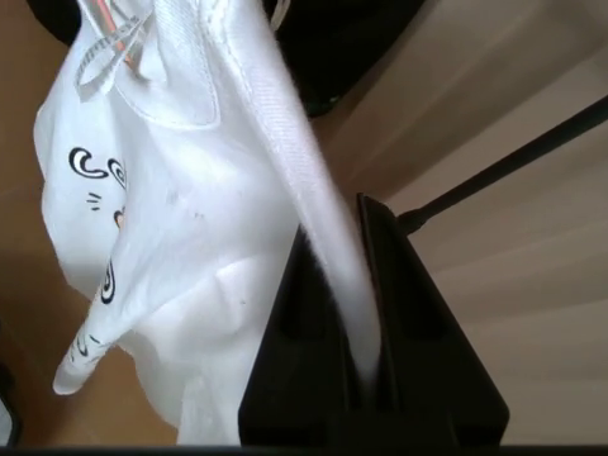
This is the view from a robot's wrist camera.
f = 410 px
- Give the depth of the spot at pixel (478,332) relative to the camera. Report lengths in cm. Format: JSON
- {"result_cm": 104.4}
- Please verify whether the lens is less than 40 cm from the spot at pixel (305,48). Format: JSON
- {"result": false}
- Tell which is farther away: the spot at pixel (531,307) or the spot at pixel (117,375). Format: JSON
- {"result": "spot at pixel (117,375)"}
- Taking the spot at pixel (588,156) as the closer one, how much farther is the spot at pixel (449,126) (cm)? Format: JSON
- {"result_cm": 15.4}
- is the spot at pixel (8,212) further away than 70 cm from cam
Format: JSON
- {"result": true}
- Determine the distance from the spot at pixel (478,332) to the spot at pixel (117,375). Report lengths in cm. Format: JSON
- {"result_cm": 94.3}
